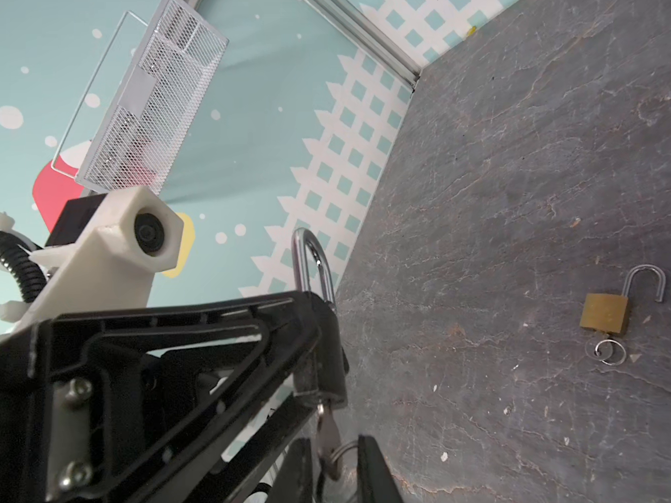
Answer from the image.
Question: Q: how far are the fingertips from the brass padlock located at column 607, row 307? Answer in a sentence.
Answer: From the end effector fingertips to the brass padlock located at column 607, row 307 it is 9.2 in.

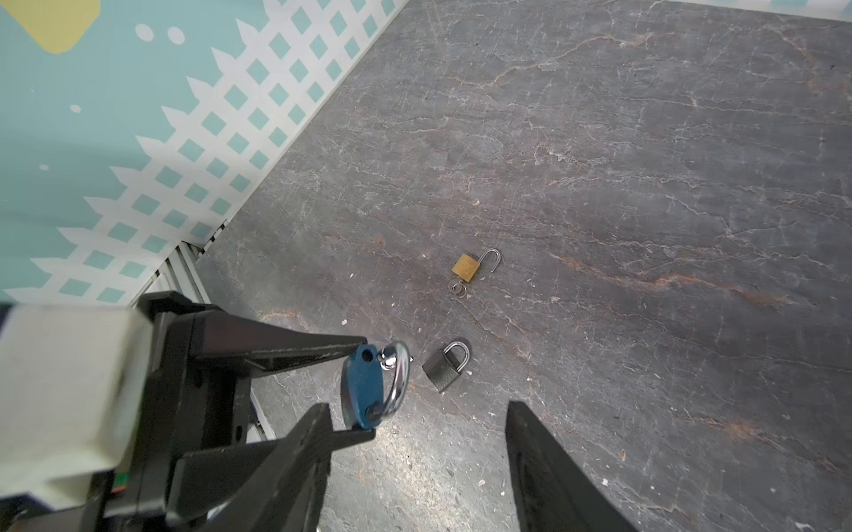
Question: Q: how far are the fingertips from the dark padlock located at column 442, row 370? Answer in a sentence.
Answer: From the end effector fingertips to the dark padlock located at column 442, row 370 it is 8.9 in.

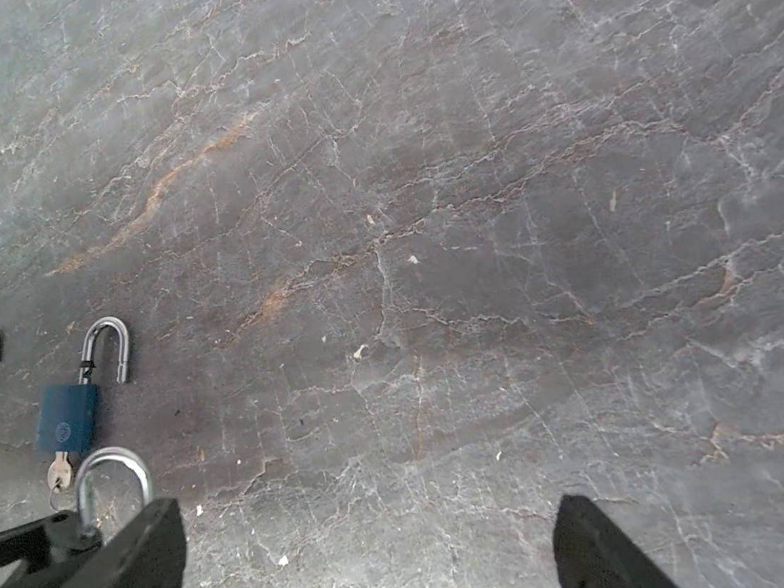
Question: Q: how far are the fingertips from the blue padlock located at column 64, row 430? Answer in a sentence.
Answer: From the end effector fingertips to the blue padlock located at column 64, row 430 it is 9.8 in.

